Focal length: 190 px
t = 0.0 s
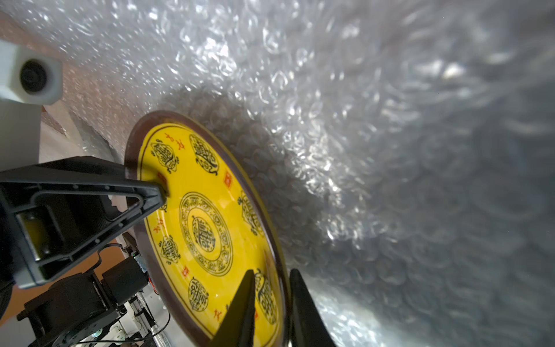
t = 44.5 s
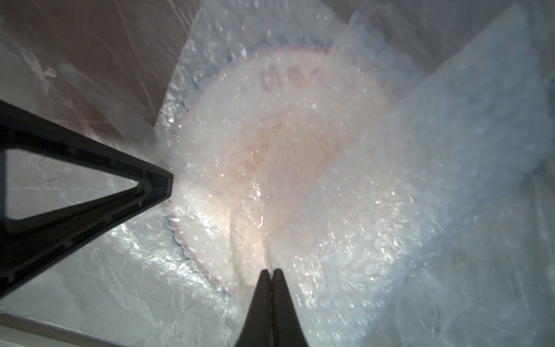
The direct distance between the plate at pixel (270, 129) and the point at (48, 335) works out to 27.0 cm.
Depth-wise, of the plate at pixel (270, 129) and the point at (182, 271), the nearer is the plate at pixel (270, 129).
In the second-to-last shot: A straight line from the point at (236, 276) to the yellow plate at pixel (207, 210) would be 4.5 cm long.
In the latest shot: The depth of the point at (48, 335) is 17.9 cm.
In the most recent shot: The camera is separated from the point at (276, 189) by 15.5 cm.
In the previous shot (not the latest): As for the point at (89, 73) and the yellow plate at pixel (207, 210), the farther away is the point at (89, 73).
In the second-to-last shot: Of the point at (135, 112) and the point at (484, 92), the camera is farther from the point at (135, 112).
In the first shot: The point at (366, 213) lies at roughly 7.5 cm from the camera.
